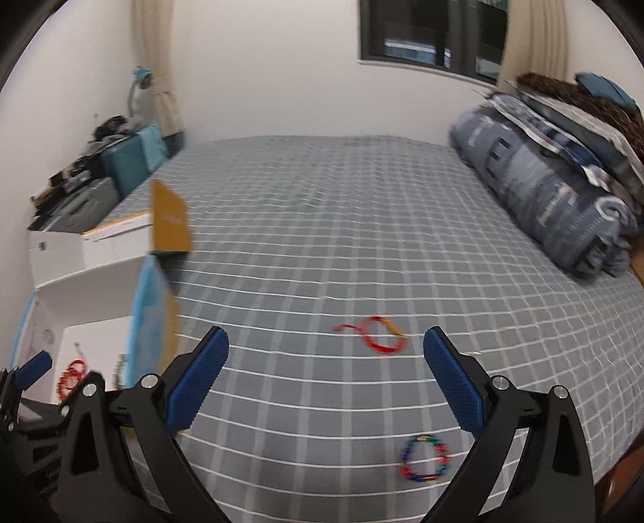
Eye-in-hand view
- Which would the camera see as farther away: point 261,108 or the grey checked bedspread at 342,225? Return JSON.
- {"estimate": "point 261,108"}
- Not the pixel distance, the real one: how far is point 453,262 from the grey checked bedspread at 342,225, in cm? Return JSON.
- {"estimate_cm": 27.2}
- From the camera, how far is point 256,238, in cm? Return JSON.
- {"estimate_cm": 54.7}
